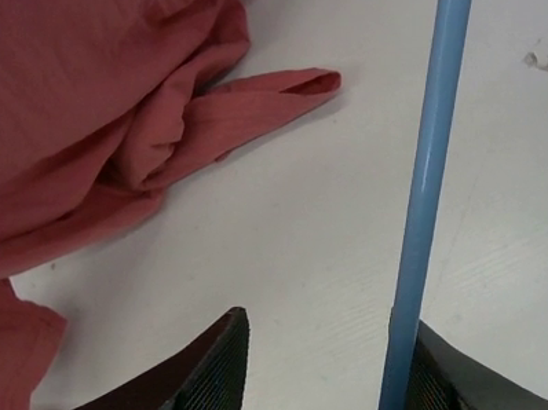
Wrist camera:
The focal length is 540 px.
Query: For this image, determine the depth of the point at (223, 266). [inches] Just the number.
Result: 17.3
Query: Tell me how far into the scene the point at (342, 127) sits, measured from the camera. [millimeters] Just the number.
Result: 440
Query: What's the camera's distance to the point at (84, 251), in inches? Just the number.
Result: 19.0
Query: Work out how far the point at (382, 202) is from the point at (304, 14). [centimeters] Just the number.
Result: 18.6
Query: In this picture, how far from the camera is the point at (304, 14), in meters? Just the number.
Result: 0.481
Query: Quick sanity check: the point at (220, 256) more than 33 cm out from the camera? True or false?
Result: True.
